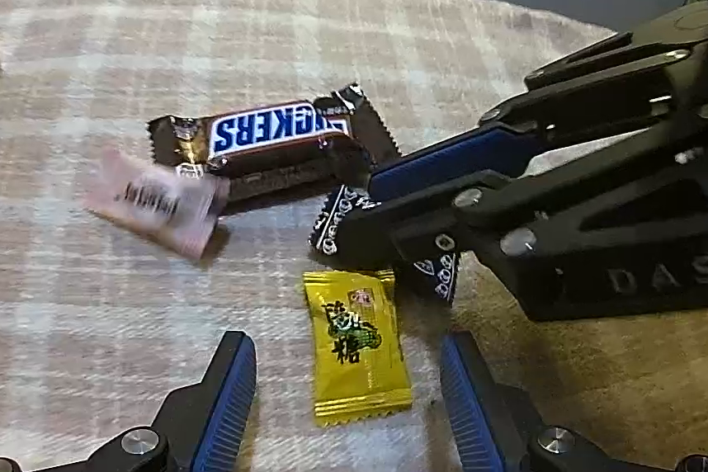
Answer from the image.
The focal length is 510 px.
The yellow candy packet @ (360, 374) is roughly 25 millimetres across.
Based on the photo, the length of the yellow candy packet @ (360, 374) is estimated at 43 millimetres.
